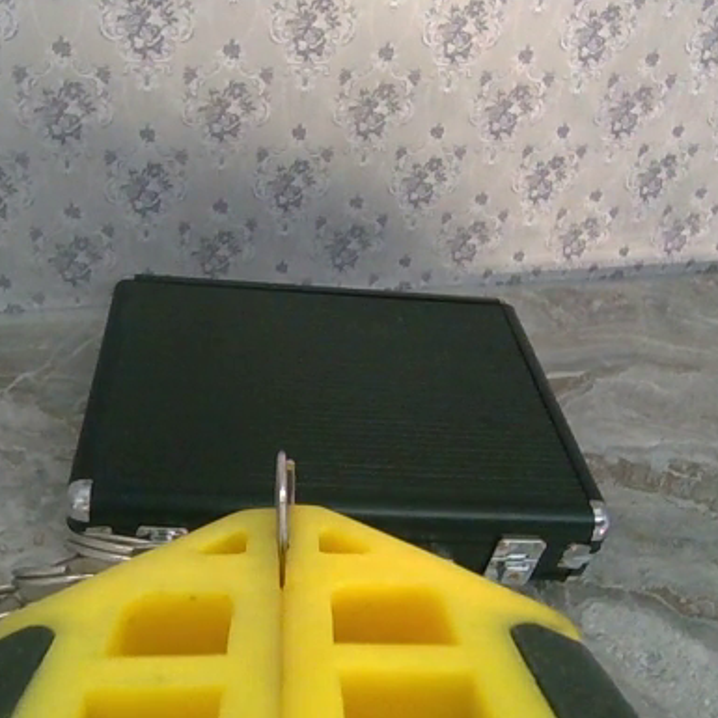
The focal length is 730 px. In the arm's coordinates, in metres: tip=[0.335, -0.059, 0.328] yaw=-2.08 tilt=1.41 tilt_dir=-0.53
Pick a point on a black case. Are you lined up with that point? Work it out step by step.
Black case: pixel (332, 386)
Spot straight below the gripper: below the image
Offset right in the image ≈ 0.061 m
Offset up in the image ≈ 0.284 m
Image right, in the arm's axes = (cos(yaw), sin(yaw)) = (cos(-2.08), sin(-2.08)) = (-0.487, -0.873)
Image up, in the arm's axes = (-sin(yaw), cos(yaw)) = (0.873, -0.487)
Move = offset right · image right + offset up · image up = 0.061 · (-0.487, -0.873) + 0.284 · (0.873, -0.487) = (0.218, -0.192) m
New position = tip + move = (0.335, -0.059) + (0.218, -0.192) = (0.553, -0.251) m
Length of the move = √(0.218² + (-0.192)²) = 0.290 m
Lined up (within 0.02 m)? 0.290 ≥ 0.02, so no
